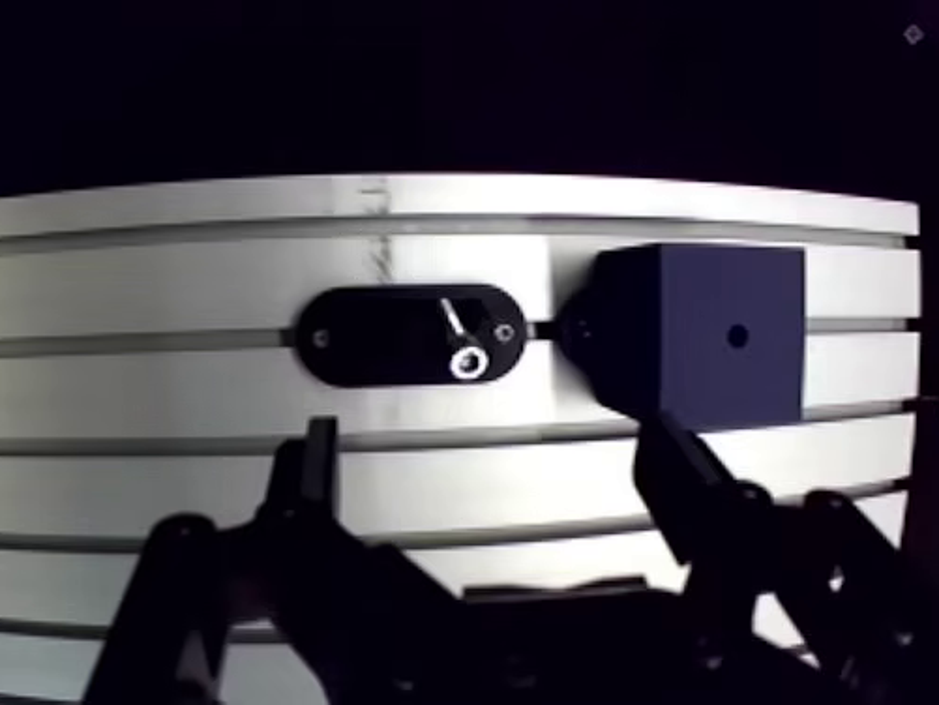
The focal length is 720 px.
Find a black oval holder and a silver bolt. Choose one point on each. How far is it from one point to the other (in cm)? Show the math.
Black oval holder: at (409, 334), depth ≈ 31.9 cm
Silver bolt: at (469, 351), depth ≈ 31.9 cm
Gap in the image plane ≈ 2.8 cm
Depth gap = 31.9 - 31.9 = 0.0 cm
Total distance = √(gap in the image plane² + depth gap²) = √(2.8² + 0.0²) = 2.8 cm
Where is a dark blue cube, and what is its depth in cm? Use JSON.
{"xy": [705, 332], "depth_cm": 26.6}
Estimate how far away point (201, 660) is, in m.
0.102
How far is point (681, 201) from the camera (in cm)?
33.1
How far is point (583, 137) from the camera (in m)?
0.332
